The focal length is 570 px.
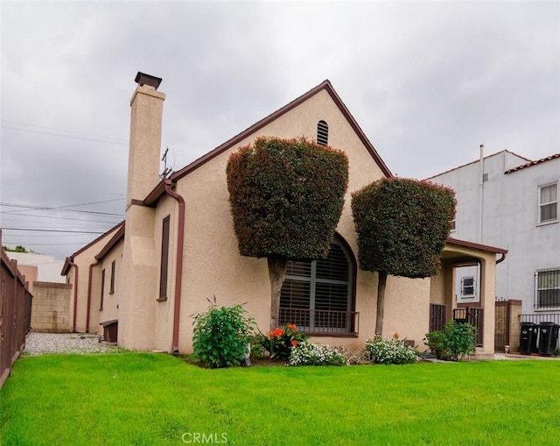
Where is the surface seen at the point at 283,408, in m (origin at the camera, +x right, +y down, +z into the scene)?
(0.04, 2.23, 6.80)

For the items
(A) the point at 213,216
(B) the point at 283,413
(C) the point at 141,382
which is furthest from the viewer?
(A) the point at 213,216

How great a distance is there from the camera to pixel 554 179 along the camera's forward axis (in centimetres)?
1997

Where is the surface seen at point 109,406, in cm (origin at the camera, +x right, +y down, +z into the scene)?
(-197, 212, 655)

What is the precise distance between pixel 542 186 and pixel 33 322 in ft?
62.2

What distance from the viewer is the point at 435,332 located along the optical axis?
13969mm

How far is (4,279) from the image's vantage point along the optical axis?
6809 millimetres

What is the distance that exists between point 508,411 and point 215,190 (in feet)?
24.6

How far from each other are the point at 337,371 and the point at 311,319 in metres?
3.54

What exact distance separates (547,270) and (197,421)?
17.4 metres

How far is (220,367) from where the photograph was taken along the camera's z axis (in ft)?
33.1

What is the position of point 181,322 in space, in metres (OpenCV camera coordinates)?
(-2.04, 2.07, 11.73)

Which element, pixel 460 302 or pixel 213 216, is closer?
pixel 213 216

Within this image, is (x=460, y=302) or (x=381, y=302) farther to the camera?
(x=460, y=302)

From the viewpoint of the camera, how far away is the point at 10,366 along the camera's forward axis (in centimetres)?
843

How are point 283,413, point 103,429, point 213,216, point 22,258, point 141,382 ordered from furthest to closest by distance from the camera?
point 22,258, point 213,216, point 141,382, point 283,413, point 103,429

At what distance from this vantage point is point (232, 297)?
12391 millimetres

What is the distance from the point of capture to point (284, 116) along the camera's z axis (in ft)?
45.1

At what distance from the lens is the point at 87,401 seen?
22.2ft

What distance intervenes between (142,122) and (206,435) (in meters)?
9.39

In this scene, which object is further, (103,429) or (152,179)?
(152,179)

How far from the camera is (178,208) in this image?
39.1 ft

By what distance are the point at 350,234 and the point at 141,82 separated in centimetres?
629
